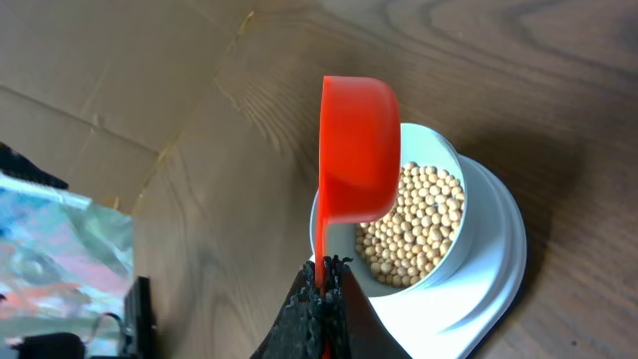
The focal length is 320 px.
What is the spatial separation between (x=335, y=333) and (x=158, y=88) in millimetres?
918

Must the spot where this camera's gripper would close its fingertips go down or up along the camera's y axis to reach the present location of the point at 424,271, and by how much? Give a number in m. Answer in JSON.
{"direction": "down", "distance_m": 0.027}

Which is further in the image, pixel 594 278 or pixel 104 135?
pixel 104 135

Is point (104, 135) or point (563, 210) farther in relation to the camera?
point (104, 135)

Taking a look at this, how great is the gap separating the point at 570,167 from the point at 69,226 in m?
1.123

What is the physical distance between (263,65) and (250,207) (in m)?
0.332

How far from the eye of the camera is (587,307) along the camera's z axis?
0.614ft

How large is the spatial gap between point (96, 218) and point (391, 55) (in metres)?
0.943

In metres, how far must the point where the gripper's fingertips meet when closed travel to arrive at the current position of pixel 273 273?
0.314

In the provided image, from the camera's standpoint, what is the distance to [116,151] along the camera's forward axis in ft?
2.838

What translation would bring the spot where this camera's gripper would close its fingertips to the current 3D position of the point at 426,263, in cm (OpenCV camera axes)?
(7.4, 2.2, 12.1)

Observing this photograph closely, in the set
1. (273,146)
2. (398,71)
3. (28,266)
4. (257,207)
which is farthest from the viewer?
(28,266)

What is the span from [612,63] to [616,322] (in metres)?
0.174

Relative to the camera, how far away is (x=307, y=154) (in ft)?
1.445

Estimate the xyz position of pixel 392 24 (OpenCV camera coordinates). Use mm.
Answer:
(100, -201, 421)

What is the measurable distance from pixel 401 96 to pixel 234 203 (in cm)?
31.1

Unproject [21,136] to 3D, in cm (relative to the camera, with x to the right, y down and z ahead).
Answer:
(-69.9, -10.0, 76.2)

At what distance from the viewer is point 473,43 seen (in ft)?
1.046

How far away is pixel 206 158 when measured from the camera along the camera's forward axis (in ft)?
2.263

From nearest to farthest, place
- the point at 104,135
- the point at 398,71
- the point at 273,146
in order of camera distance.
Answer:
1. the point at 398,71
2. the point at 273,146
3. the point at 104,135

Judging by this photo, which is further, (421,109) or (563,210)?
(421,109)

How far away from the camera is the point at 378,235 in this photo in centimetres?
25.0

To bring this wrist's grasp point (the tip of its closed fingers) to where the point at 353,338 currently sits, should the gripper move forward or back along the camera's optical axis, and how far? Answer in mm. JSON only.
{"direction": "back", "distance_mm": 36}

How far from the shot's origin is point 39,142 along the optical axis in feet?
2.563

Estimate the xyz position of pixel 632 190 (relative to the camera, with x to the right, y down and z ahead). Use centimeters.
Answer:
(19.1, 0.8, 19.4)

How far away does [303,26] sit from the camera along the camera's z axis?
60.7cm

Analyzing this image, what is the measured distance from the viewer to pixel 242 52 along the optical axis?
0.792 meters
